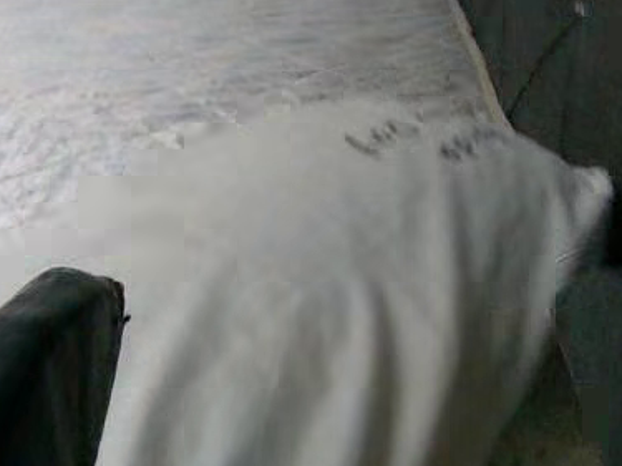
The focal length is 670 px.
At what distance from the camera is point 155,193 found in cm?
40.0

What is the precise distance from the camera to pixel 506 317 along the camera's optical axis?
36.6cm

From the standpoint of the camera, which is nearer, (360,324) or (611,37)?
(360,324)

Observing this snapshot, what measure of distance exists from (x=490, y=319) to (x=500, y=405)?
4.5 cm

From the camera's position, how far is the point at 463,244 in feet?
1.232

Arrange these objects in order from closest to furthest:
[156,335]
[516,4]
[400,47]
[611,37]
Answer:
[156,335]
[611,37]
[516,4]
[400,47]

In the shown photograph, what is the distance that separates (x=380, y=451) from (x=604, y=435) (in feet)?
0.673

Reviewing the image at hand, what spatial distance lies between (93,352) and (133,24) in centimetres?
109.8

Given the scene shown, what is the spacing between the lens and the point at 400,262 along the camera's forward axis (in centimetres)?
35.0

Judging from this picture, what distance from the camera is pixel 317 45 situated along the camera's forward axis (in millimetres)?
1006

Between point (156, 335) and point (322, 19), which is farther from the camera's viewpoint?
point (322, 19)

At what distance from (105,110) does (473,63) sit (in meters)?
0.492

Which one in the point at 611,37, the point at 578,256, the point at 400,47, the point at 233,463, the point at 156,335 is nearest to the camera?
the point at 233,463

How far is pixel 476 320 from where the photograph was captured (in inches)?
13.74

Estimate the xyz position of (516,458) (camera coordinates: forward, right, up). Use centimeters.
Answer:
(42.3, 12.8, -14.0)

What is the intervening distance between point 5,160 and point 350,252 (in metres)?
0.548

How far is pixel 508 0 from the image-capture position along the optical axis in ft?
2.681

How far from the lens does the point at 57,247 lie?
0.368m

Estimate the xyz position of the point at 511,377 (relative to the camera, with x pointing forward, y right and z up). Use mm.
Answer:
(362, 106, -77)

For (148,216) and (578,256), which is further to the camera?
(578,256)

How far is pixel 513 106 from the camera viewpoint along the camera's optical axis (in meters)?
0.770

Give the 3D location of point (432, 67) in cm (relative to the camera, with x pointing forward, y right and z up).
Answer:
(93.6, 16.5, 22.5)

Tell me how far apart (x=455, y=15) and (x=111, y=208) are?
32.84 inches
